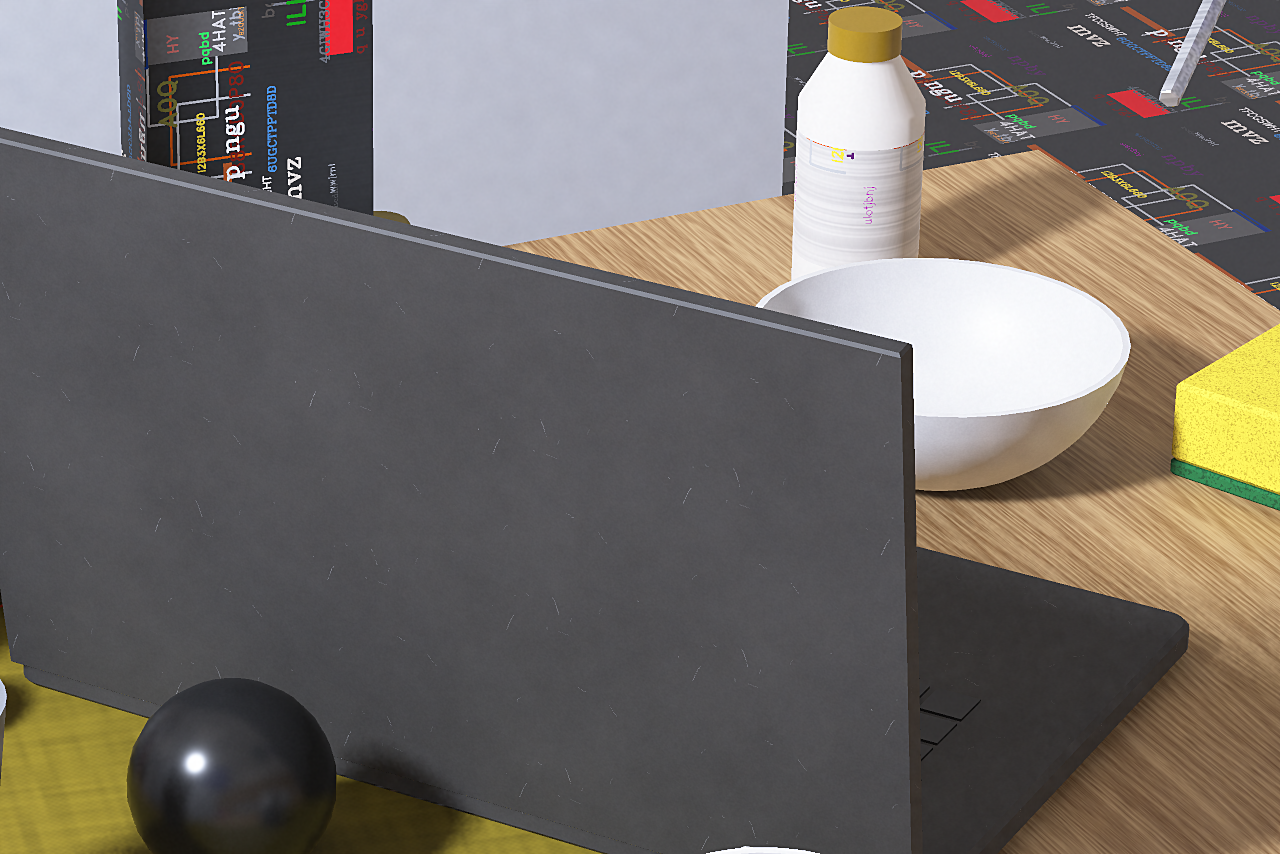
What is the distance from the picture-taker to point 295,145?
73.26 inches

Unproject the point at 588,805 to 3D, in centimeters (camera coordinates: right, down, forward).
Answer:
(-1.7, 12.2, 150.8)

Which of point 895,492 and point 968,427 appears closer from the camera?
point 895,492

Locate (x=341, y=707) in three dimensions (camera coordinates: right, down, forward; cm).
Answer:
(-9.8, 9.2, 154.0)

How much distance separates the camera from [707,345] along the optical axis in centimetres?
138.3

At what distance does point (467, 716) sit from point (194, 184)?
0.198 m

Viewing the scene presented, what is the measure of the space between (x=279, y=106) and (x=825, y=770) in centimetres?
50.6

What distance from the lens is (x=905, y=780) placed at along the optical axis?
143.4 cm

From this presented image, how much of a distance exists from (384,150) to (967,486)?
0.551 metres

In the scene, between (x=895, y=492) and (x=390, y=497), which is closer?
(x=895, y=492)

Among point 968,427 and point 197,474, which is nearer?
point 197,474

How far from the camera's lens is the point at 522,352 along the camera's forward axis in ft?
4.661

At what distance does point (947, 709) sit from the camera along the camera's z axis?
158.3 cm

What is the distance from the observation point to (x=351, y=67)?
185.7 centimetres

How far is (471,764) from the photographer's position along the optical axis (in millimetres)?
1524

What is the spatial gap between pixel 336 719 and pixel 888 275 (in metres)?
0.386

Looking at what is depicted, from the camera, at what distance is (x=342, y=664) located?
5.019 ft
